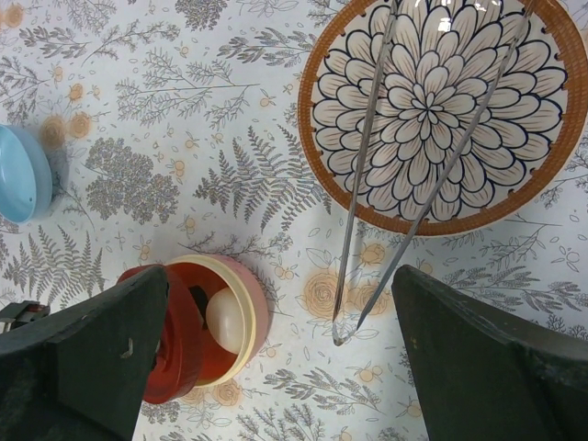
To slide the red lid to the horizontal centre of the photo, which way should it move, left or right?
right

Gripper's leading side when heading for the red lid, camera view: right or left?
left

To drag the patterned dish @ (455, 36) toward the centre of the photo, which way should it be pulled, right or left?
left

